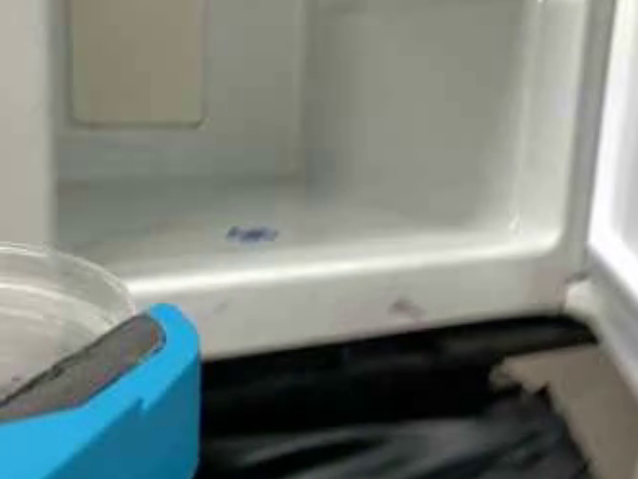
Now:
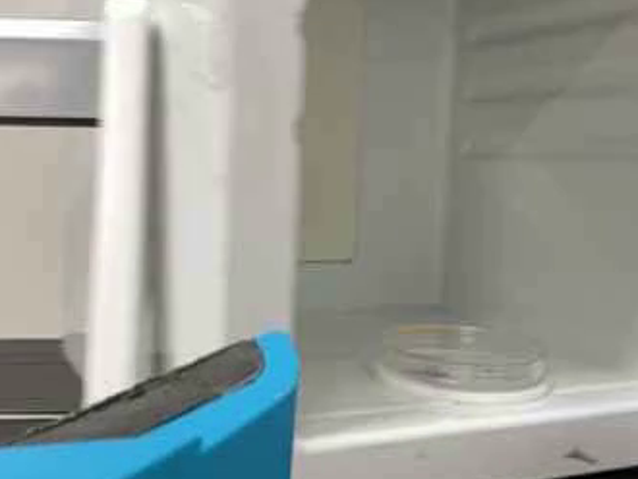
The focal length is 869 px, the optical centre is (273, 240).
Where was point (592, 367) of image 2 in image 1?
[436, 225]
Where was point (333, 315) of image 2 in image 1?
[178, 184]
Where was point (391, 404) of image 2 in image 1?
[193, 254]
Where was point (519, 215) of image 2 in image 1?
[372, 70]
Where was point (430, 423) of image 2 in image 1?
[234, 272]
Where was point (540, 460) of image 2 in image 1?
[361, 312]
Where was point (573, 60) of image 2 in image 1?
out of view
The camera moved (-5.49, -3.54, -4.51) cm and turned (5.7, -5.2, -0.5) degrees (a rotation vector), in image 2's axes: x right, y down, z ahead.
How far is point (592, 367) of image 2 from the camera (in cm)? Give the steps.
Match in image 1: (436, 225)
Lens distortion: small
Corrected for the turn = (436, 225) rotated by (-5.7, 5.2, 0.5) degrees = (520, 314)
Shift in x = 520 - 592 = -72 px
Pixels from centre = 520 - 273 = 247 px
Depth = (focal length * move right - pixels from centre * move ahead) / shift = (869 * (-5.49) - 247 * (-4.51)) / (-72) = (-4770.81 - (-1113.97)) / (-72) = -3656.84 / (-72) = 50.8 cm
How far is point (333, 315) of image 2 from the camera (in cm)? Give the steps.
Match in image 1: (178, 184)
Lens distortion: small
Corrected for the turn = (178, 184) rotated by (-5.7, 5.2, 0.5) degrees = (257, 270)
Shift in x = 257 - 333 = -76 px
Pixels from centre = 257 - 273 = -16 px
Depth = (focal length * move right - pixels from centre * move ahead) / shift = (869 * (-5.49) - (-16) * (-4.51)) / (-76) = (-4770.81 - 72.16) / (-76) = -4842.97 / (-76) = 63.7 cm
